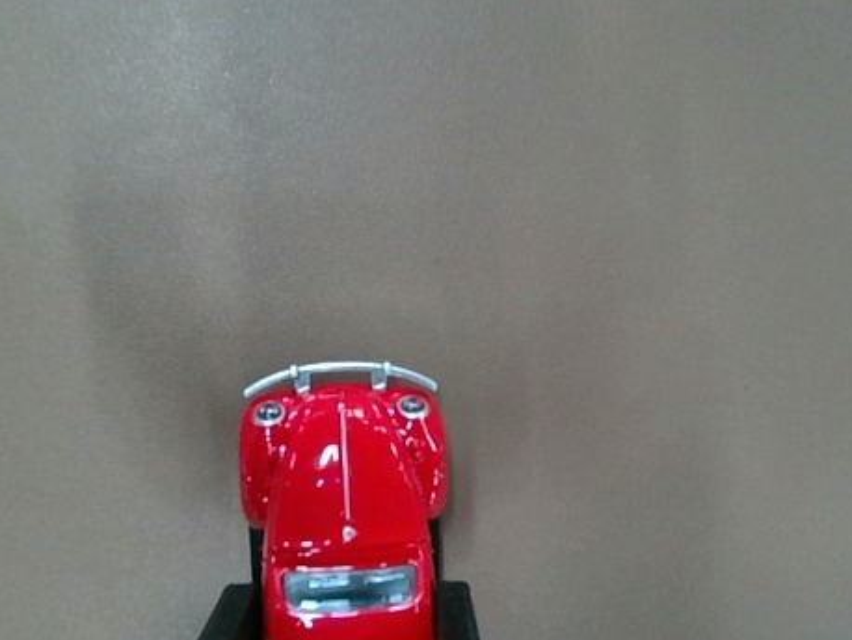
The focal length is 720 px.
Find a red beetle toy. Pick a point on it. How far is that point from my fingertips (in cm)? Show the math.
Where the fingertips would meet: pixel (347, 623), depth ≈ 16.4 cm
Red beetle toy: pixel (345, 594), depth ≈ 13.7 cm
Forward = object depth − fingertip depth = 13.7 − 16.4 = -2.7 cm
Right of the fingertips ≈ 0.1 cm
Down from the fingertips ≈ -1.6 cm
Total distance = √(forward² + right² + down²) = √((-2.7)² + 0.1² + (-1.6)²) = 3.1 cm
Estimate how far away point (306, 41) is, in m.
0.161
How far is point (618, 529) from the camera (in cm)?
17.7
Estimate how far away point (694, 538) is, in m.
0.179
